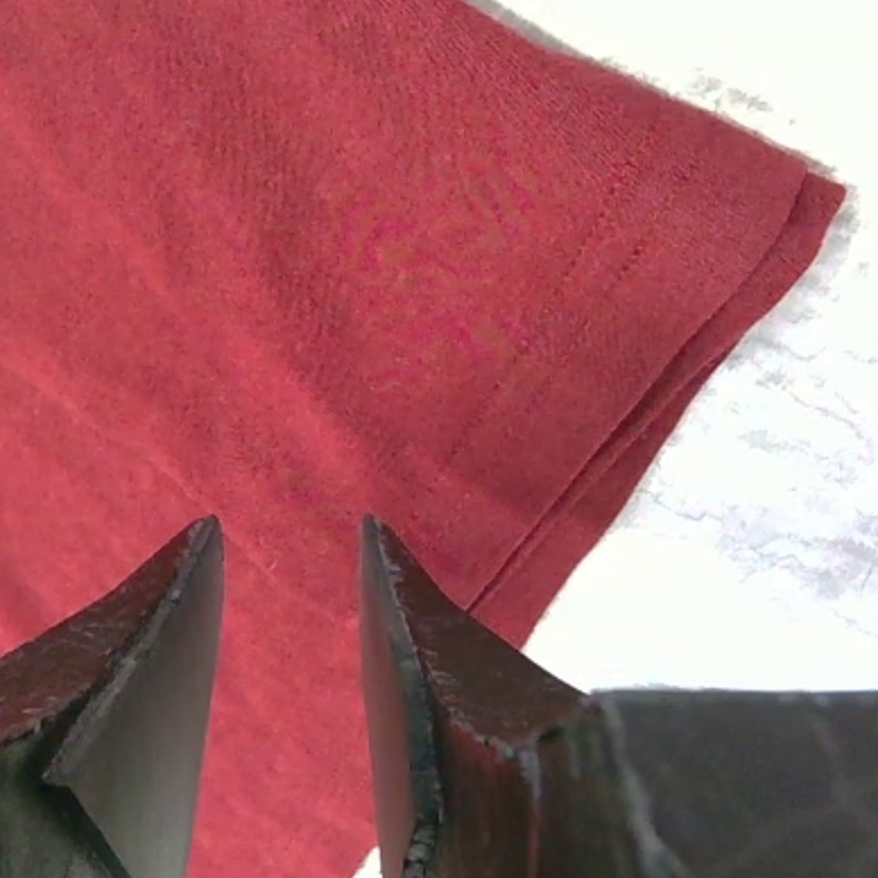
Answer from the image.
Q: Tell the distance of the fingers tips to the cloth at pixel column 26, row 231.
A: 9.4 cm.
